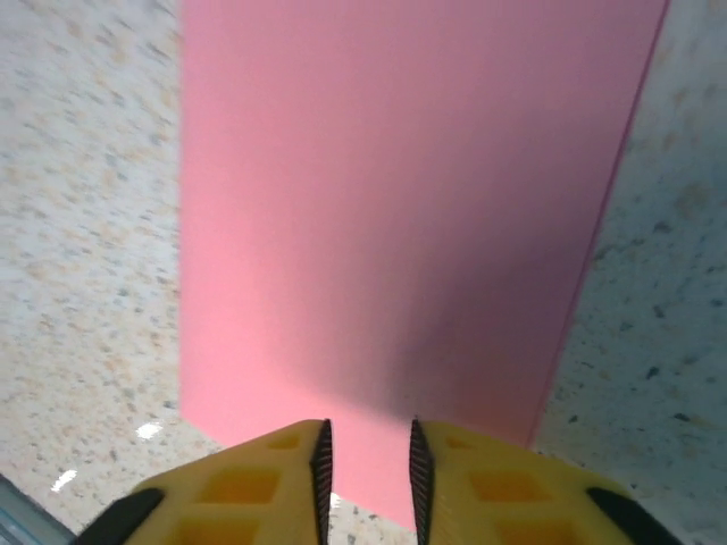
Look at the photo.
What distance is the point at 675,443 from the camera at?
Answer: 7.8 cm
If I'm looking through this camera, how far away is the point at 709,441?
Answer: 7.5 cm
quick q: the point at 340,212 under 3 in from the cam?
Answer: No
